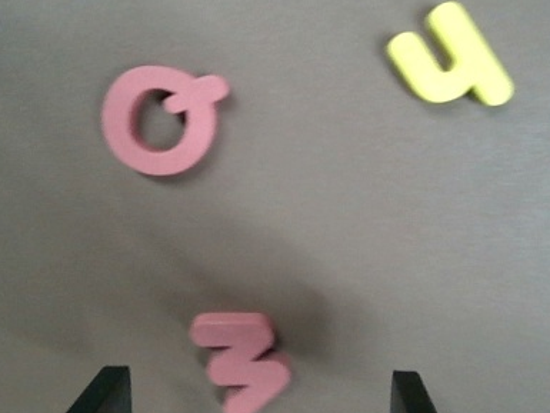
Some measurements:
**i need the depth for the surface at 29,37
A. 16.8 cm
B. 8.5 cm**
A. 16.8 cm

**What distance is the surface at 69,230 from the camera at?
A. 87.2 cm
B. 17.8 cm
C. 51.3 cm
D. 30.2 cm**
B. 17.8 cm

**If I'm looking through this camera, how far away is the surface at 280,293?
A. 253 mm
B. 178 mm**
B. 178 mm

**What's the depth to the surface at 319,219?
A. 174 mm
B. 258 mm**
A. 174 mm

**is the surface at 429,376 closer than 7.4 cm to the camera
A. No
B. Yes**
A. No

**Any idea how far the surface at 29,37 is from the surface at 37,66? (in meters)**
0.009 m

